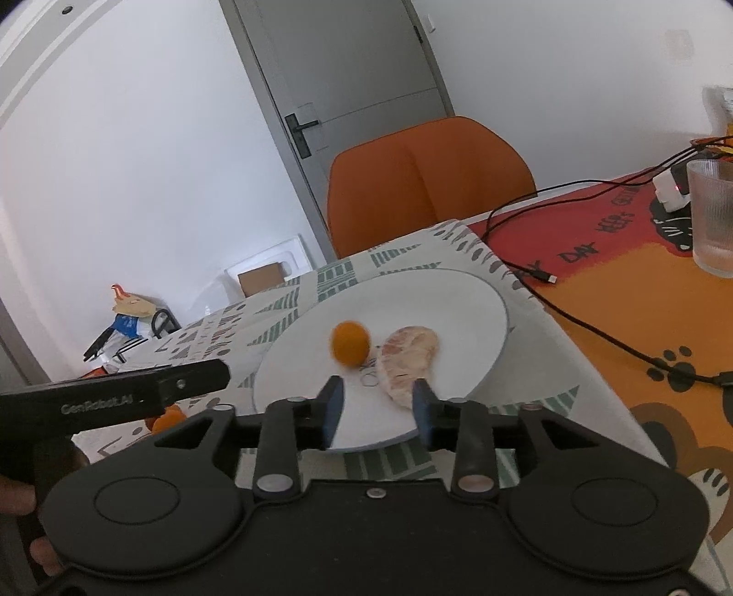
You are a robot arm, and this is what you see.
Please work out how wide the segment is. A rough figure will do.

approx. 4 cm

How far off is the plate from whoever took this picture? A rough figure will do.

approx. 27 cm

